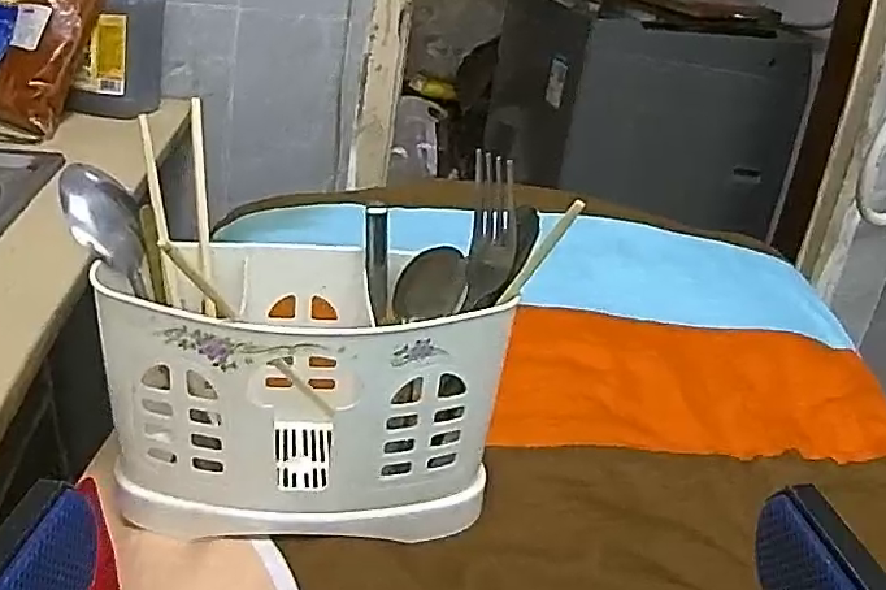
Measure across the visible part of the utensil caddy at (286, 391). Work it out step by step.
Actual size ~ 17.5 cm
Edges: (109, 389), (495, 394)
Size in the image = sqrt((495 - 109)**2 + (394 - 389)**2) = 386 px
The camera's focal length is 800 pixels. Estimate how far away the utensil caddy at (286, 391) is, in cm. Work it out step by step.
Depth = focal length * actual size / size in the image = 800 * 17.5 / 386 = 36.3 cm
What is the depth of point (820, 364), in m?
0.586
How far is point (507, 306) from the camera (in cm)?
34.6
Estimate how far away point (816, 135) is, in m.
1.170
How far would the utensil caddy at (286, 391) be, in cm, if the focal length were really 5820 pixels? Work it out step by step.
Depth = focal length * actual size / size in the image = 5820 * 17.5 / 386 = 263.9 cm
